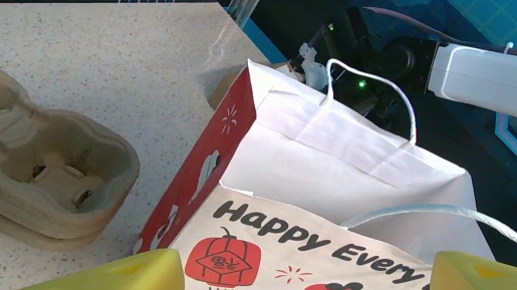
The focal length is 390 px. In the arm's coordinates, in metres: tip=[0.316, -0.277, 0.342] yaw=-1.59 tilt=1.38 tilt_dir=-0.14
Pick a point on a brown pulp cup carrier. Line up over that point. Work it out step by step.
Brown pulp cup carrier: pixel (50, 173)
Spot straight below the gripper: below the picture
Gap right in the picture ≈ -0.104 m
Gap up in the picture ≈ 0.192 m
Picture right, in the arm's axes = (cos(yaw), sin(yaw)) = (cos(-1.59), sin(-1.59)) = (-0.019, -1.000)
Picture up, in the arm's axes = (-sin(yaw), cos(yaw)) = (1.000, -0.019)
Move = gap right × picture right + gap up × picture up = -0.104 × (-0.019, -1.000) + 0.192 × (1.000, -0.019) = (0.194, 0.100) m
Target = tip + move = (0.316, -0.277) + (0.194, 0.100) = (0.510, -0.177) m
Distance to move = √(0.194² + 0.100²) = 0.218 m
Lined up already (within 0.02 m)? 0.218 ≥ 0.02, so no
